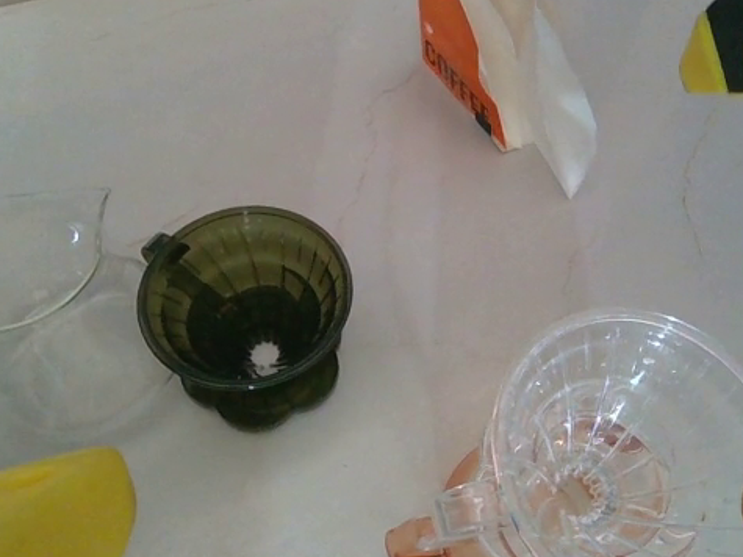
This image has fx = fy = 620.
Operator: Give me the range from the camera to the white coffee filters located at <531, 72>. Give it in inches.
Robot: 16.9 inches or so.
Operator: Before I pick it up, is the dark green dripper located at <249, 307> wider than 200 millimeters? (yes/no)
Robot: no
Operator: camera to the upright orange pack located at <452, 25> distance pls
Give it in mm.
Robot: Its depth is about 459 millimeters.
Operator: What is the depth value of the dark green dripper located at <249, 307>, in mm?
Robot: Approximately 371 millimeters.
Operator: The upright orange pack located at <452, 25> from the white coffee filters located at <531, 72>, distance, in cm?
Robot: Approximately 7.5 centimeters.
